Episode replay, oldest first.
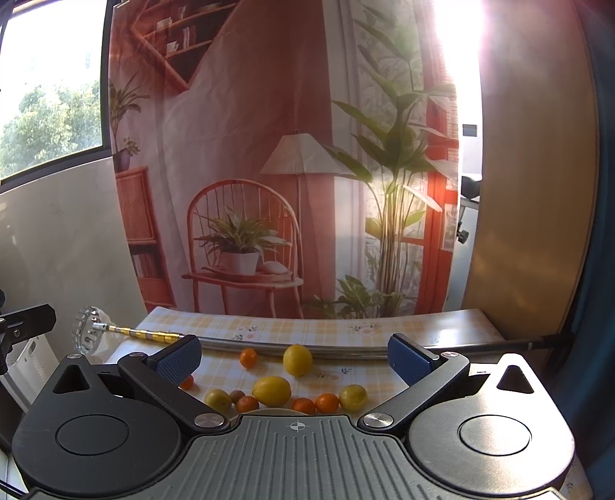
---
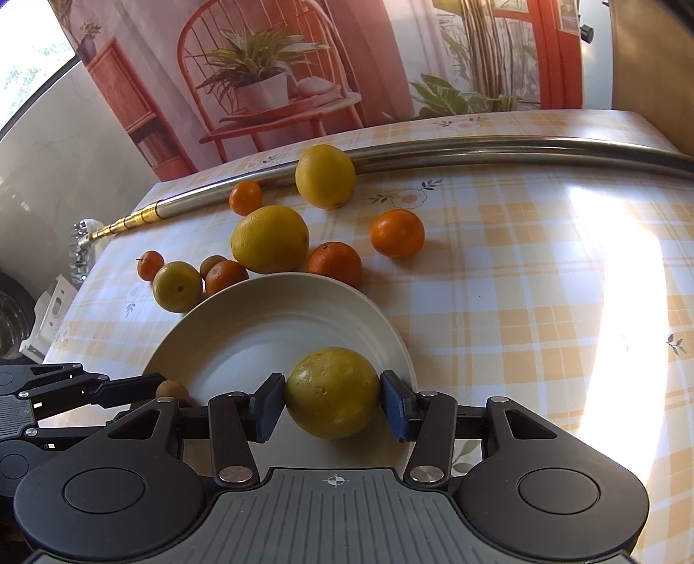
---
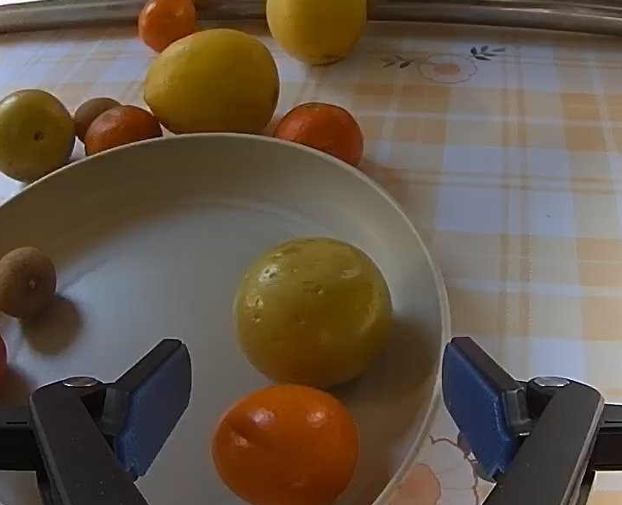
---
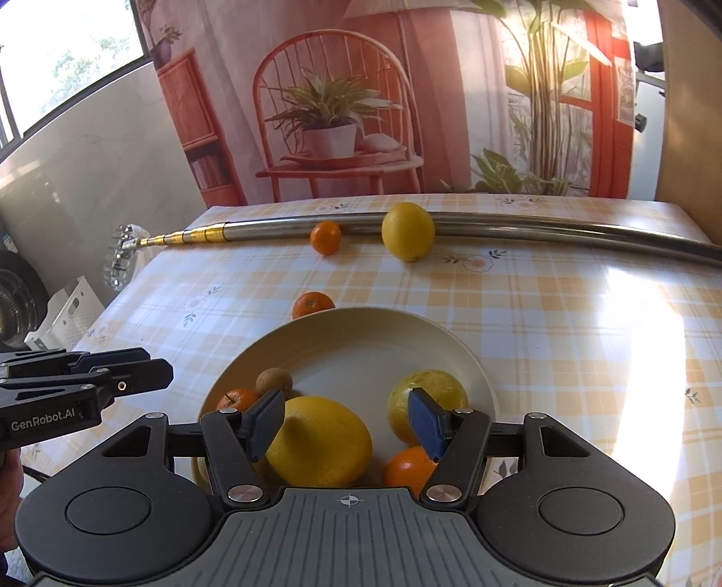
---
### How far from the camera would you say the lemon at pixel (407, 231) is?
12.4 inches

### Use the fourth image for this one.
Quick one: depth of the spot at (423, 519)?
2.0 inches

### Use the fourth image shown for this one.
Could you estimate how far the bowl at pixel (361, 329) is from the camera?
10.4 inches

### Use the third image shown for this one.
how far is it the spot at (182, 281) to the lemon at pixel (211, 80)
3.6 inches

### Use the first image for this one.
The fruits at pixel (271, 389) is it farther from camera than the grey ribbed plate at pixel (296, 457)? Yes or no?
yes

